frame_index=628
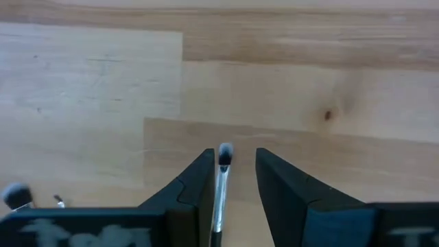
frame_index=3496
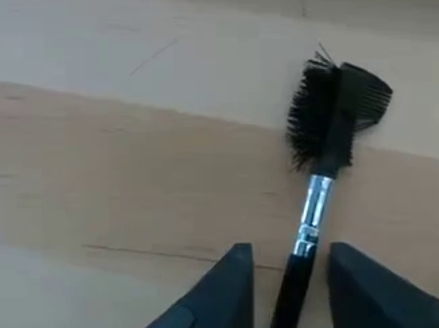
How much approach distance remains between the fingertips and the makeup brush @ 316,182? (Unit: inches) 0.3 inches ahead.
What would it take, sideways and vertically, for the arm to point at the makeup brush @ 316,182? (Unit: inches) That's 0.2 inches right and 0.8 inches up.
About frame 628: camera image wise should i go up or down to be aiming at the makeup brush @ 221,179 Shift down, then it points at the makeup brush @ 221,179.
